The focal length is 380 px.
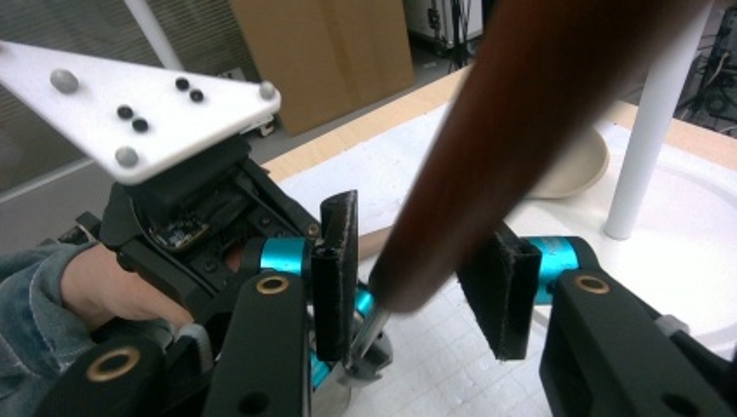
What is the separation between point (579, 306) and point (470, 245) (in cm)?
2.8

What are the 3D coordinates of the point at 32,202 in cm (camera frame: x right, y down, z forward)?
(-183.2, -2.5, 203.9)

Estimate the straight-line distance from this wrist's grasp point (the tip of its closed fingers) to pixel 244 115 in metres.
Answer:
0.073

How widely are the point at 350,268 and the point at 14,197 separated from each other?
2.880m

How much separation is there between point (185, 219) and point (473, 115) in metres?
0.138

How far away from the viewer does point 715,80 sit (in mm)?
1255

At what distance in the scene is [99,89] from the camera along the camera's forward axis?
0.424 feet

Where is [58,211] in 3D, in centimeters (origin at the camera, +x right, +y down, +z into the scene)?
(-157.2, 2.0, 189.5)

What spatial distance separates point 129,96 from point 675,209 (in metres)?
0.385

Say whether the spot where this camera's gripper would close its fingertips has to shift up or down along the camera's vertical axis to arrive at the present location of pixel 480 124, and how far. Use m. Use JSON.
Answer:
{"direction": "up", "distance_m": 0.021}

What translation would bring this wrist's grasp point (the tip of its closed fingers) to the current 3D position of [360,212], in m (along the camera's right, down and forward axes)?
(-0.018, 0.000, 0.304)

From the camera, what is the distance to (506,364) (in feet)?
0.868

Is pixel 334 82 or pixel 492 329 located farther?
pixel 334 82

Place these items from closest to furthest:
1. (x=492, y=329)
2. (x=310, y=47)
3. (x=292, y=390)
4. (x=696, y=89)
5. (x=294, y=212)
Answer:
(x=292, y=390) → (x=492, y=329) → (x=294, y=212) → (x=696, y=89) → (x=310, y=47)

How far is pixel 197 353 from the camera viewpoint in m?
0.063

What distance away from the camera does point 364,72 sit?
73.55 inches

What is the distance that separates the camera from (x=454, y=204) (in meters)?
0.077

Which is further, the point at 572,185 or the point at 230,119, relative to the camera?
the point at 572,185

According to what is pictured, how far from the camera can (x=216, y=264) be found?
16.2 centimetres

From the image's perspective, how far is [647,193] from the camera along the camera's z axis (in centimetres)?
33.0

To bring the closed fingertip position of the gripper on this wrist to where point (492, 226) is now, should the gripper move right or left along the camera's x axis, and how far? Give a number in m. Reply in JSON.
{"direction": "right", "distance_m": 0.018}

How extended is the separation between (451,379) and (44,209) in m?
2.431

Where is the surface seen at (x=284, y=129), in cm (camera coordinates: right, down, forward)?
(-44.0, -40.3, 196.1)

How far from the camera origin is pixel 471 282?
9.4 cm

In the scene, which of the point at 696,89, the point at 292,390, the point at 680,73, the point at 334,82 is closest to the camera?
the point at 292,390

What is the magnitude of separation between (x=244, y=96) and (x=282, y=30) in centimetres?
168.1
